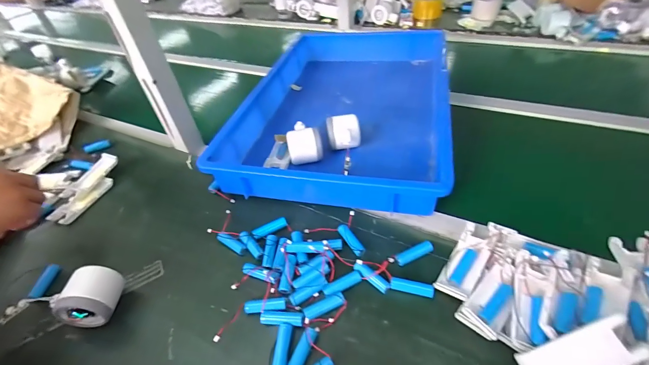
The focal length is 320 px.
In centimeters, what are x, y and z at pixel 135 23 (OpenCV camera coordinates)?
(-27.4, -23.1, 46.2)

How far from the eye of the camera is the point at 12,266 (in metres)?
0.468

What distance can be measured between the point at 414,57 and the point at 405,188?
1.627 feet

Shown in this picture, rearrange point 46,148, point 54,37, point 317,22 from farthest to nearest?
point 54,37, point 317,22, point 46,148

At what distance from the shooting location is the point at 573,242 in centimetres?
40.8

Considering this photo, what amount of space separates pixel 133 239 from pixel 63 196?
7.27 inches

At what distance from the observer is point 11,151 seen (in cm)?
62.5

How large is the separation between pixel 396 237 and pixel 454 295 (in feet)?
0.349

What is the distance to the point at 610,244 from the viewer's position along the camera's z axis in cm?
38.9

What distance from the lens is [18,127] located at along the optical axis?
65.5 centimetres

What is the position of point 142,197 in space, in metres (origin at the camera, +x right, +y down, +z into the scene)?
(-0.314, 0.026, 0.550)

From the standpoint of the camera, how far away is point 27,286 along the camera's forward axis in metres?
0.423

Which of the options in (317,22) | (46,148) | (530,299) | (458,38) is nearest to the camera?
(530,299)

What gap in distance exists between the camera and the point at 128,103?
0.973 meters

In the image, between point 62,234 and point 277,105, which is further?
point 277,105

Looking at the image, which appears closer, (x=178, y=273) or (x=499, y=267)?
(x=499, y=267)

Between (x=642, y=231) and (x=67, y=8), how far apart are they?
2449 mm

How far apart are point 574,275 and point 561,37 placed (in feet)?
2.289

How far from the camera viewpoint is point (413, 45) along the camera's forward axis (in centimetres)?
76.8

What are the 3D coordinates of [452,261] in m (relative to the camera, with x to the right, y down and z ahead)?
(0.159, 0.098, 0.396)

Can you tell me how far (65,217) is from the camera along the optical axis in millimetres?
525

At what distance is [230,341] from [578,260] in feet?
1.348

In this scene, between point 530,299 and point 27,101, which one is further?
point 27,101
